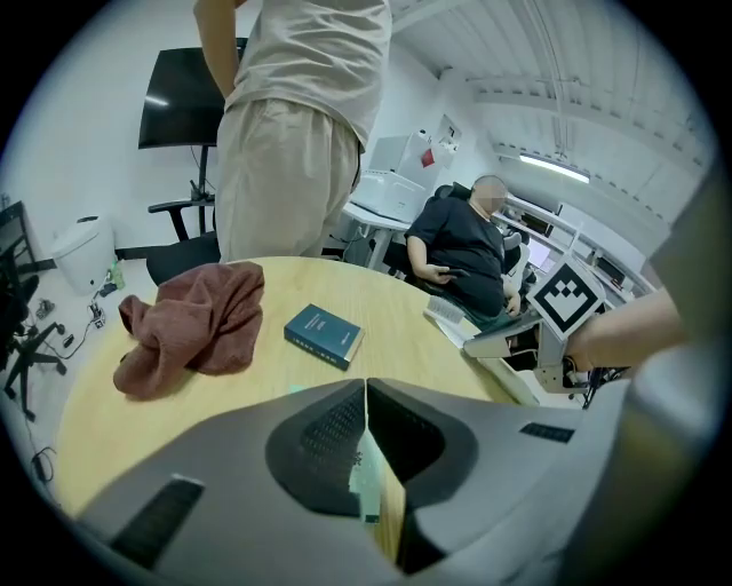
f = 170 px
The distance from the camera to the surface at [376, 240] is 1.13 m.
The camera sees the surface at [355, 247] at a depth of 2.13 m.
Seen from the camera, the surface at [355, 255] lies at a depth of 2.14 m.
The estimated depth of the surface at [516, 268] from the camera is 1.94 m.
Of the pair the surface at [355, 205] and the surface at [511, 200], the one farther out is the surface at [511, 200].
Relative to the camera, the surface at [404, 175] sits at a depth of 1.58 m.
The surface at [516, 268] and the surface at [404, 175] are 1.92 m apart.
